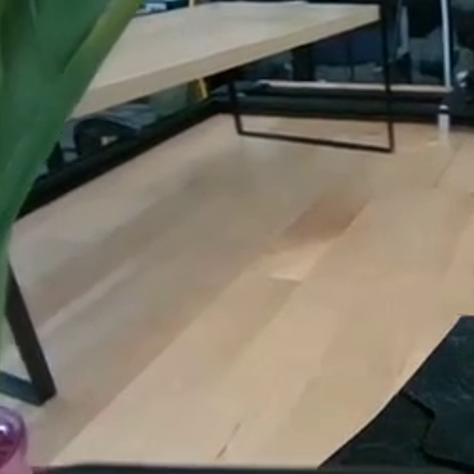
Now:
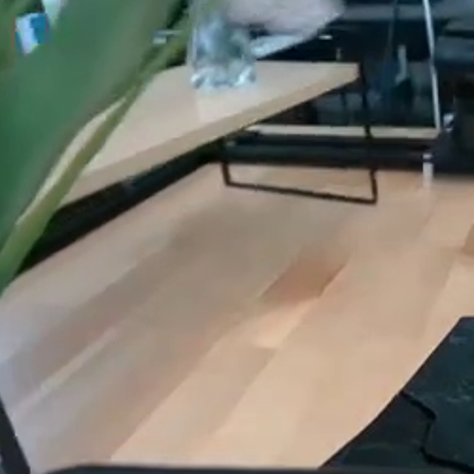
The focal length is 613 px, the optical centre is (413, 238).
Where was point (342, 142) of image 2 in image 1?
[354, 95]
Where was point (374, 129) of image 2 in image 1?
[385, 84]
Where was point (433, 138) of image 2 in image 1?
[447, 92]
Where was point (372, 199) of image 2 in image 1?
[389, 147]
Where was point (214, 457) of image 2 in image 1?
[243, 378]
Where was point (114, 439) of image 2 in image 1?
[141, 358]
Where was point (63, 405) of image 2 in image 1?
[84, 329]
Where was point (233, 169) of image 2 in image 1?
[244, 119]
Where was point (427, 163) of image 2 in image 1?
[443, 114]
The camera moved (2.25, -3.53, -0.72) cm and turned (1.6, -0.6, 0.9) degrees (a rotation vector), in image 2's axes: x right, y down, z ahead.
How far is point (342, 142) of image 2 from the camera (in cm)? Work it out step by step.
In image 1: (354, 95)
Lens distortion: small
With the camera's turn undone = (354, 95) rotated by (-1.6, 0.6, -0.9) degrees = (359, 114)
Parallax in y = 114 - 142 = -28 px
Pixels from centre = 114 - 238 = -124 px
Depth = (focal length · move down - pixels from centre · move ahead) / parallax = (613 · (-3.53) - (-124) · (-0.72)) / (-28) = (-2163.89 - 89.28) / (-28) = -2253.17 / (-28) = 80.5 cm
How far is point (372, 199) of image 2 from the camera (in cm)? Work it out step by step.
In image 1: (389, 147)
Lens distortion: small
With the camera's turn undone = (389, 147) rotated by (-1.6, 0.6, -0.9) degrees = (394, 165)
Parallax in y = 165 - 199 = -34 px
Pixels from centre = 165 - 238 = -73 px
Depth = (focal length · move down - pixels from centre · move ahead) / parallax = (613 · (-3.53) - (-73) · (-0.72)) / (-34) = (-2163.89 - 52.56) / (-34) = -2216.45 / (-34) = 65.2 cm
